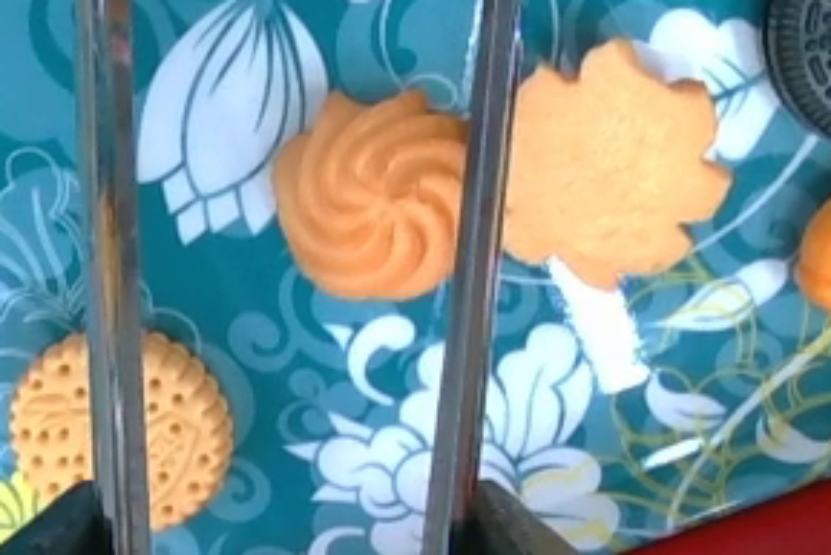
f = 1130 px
1. Would the round tan cookie at (188, 409) survive a crop that discards the right half of the image?
yes
2. With the camera held level facing south, which way from centre lies the round tan cookie at (188, 409), west or east?
east
